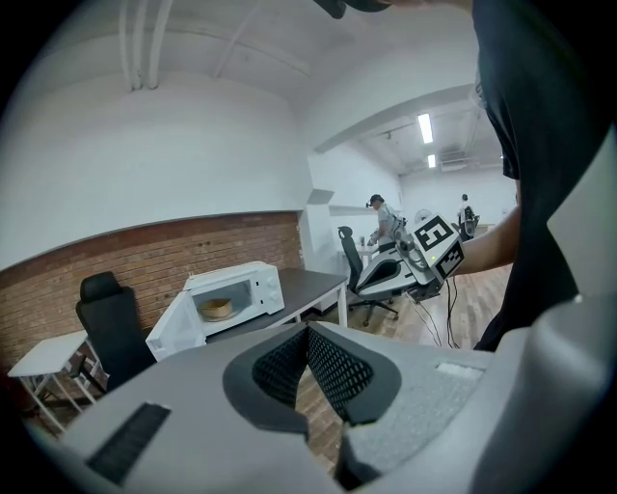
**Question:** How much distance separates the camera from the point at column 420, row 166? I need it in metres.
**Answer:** 4.381 m

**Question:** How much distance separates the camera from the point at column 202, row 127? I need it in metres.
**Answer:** 0.911 m

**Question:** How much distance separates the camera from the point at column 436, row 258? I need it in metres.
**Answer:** 0.168 m

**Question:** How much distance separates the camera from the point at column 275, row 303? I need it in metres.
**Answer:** 0.726 m

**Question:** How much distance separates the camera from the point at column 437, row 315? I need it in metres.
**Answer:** 1.280 m

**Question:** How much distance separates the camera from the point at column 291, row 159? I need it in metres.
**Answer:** 1.617 m

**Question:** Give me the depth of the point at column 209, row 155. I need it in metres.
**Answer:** 0.990 m

